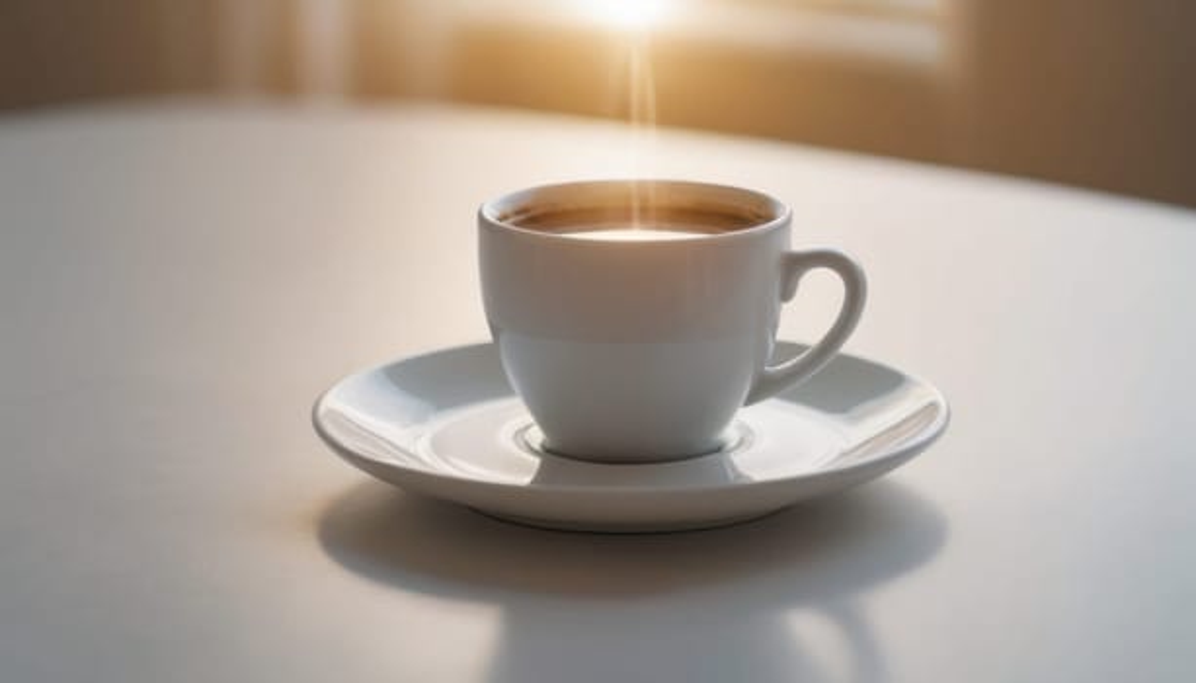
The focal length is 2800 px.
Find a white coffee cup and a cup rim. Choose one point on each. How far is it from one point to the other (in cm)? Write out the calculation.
White coffee cup: pixel (646, 309), depth ≈ 65.2 cm
Cup rim: pixel (557, 237), depth ≈ 65.0 cm
Gap in the image plane ≈ 2.7 cm
Depth gap = 65.2 − 65.0 = 0.2 cm
Distance = √(gap in the image plane² + depth gap²) = √(2.7² + 0.2²) = 2.7 cm
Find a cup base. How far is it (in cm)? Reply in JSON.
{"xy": [629, 455], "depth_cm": 66.6}
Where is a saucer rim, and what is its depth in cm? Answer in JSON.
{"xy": [539, 486], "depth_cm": 61.7}
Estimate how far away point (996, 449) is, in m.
0.707
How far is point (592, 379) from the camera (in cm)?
65.8
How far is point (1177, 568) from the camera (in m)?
0.626
